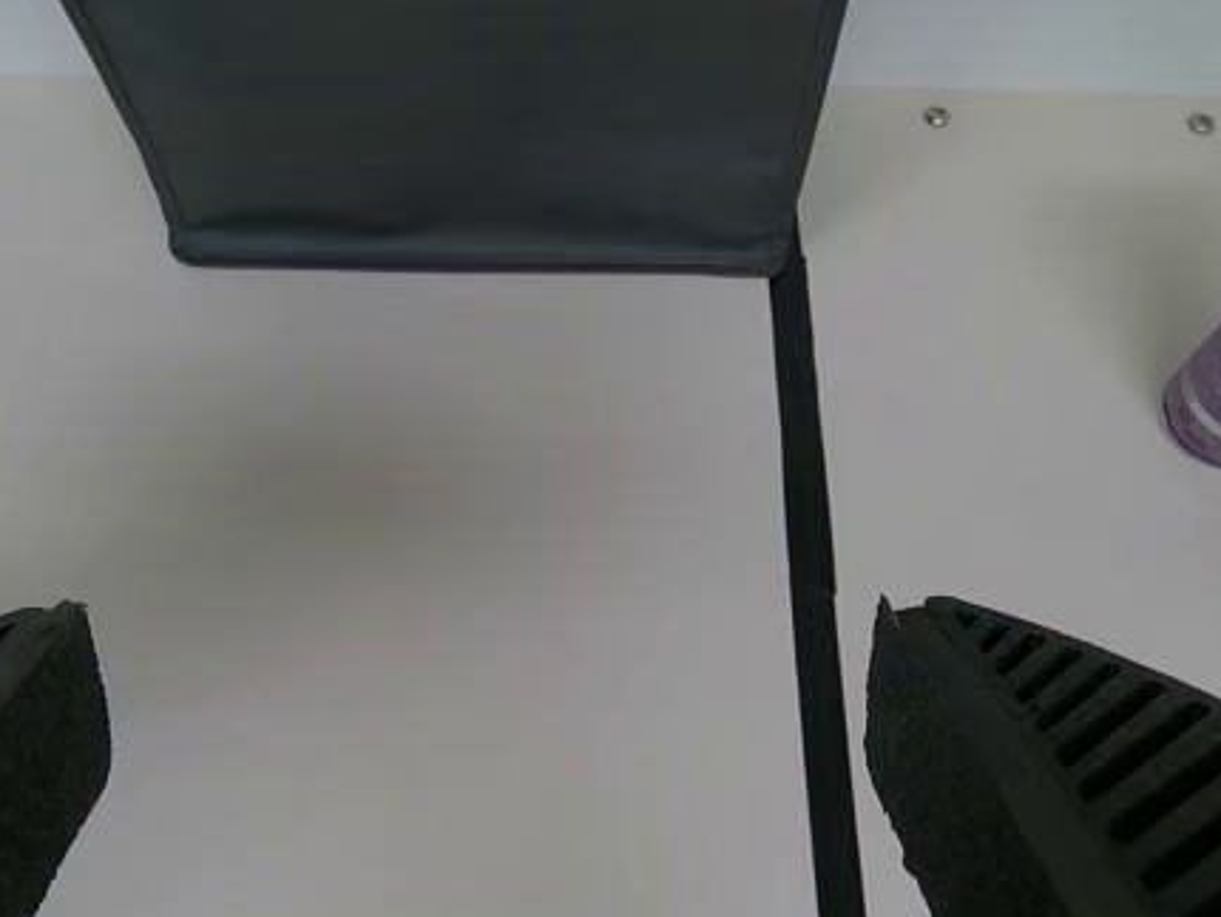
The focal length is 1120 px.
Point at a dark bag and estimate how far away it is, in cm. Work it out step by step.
Position in the image: (359, 72)
Opposite edges: (103, 76), (827, 76)
Size in pixels = 827 − 103 = 724 px
Actual size ≈ 29.1 cm
Distance from the camera = focal length × actual size / size in pixels = 1120 × 29.1 / 724 = 45.0 cm
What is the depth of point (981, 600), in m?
0.472
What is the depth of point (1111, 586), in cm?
47.8
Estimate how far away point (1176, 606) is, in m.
0.474
